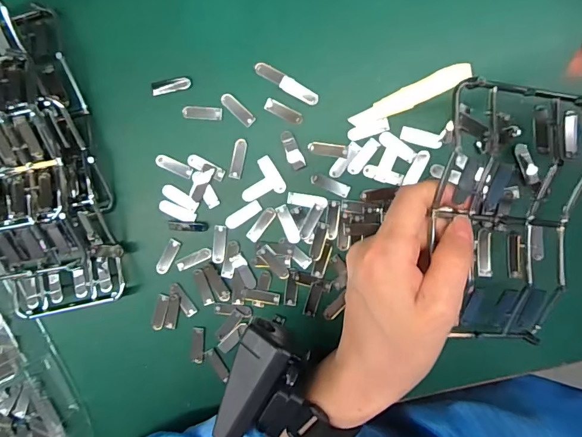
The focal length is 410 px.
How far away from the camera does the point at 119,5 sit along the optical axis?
0.954 ft

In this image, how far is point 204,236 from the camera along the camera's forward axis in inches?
12.00

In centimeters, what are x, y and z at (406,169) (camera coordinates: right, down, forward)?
(8.0, -3.3, 28.5)

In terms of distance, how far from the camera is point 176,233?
306 millimetres

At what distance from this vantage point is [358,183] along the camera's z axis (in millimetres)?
289

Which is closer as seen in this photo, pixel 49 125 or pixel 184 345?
pixel 49 125

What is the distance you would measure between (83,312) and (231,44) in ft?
0.769

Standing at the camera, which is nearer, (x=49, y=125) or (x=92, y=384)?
(x=49, y=125)

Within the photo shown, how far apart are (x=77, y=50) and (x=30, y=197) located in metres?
0.107

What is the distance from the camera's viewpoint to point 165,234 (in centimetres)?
30.6

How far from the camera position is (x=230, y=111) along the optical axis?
292 mm

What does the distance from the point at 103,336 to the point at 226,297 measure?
4.36 inches

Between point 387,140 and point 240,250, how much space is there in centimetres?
13.0

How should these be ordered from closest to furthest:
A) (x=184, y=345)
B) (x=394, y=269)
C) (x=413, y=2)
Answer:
(x=394, y=269) → (x=413, y=2) → (x=184, y=345)

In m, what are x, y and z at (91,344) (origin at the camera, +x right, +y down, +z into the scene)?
(-0.159, 0.100, 0.330)

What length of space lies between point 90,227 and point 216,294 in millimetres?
104

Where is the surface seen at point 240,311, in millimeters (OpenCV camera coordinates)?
(-37, 69, 308)

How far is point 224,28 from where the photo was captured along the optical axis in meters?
0.285

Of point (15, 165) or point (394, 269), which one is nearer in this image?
point (394, 269)

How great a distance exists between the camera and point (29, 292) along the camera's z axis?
31.0 centimetres

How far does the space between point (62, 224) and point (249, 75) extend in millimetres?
166

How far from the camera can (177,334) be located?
0.315 metres

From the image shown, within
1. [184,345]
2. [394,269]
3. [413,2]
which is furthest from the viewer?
[184,345]
